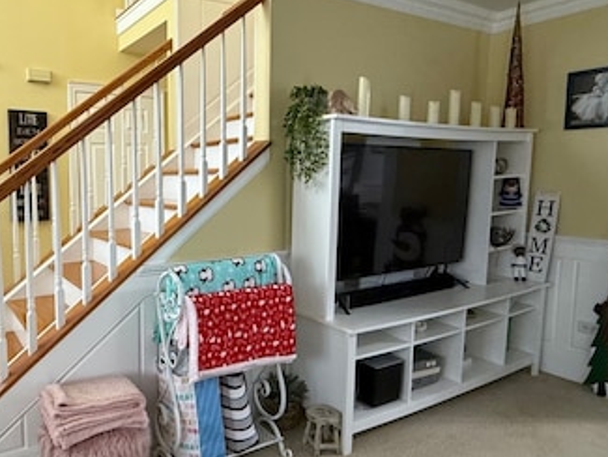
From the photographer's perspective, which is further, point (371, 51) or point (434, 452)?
point (371, 51)

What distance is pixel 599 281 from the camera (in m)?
3.58

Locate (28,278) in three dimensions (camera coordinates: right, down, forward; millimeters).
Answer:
(-1160, 208, 1863)

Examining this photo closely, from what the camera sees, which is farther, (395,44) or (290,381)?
(395,44)

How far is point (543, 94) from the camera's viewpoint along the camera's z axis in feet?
12.2

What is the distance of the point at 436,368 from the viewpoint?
10.3 ft

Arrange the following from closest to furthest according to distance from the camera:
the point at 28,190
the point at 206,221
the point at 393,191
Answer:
1. the point at 28,190
2. the point at 206,221
3. the point at 393,191

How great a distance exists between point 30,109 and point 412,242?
10.3 feet

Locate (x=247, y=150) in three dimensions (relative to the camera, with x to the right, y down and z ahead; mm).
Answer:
(-325, -417, 2617)

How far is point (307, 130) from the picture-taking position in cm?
251

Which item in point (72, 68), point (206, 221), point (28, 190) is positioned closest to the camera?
point (28, 190)

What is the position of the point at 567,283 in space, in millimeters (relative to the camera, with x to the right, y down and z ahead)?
(1669, 366, 3687)

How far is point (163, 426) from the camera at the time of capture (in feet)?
7.30

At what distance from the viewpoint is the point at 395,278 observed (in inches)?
134

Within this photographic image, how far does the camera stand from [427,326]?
125 inches

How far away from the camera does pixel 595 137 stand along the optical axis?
354 cm

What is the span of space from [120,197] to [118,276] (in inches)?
41.4

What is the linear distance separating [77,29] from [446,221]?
3.31m

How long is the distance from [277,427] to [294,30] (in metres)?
2.11

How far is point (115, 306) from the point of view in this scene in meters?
2.14

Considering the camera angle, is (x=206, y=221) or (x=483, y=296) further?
(x=483, y=296)

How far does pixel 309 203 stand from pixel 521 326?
6.73 feet

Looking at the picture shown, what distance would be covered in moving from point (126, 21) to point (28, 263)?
2.85 m
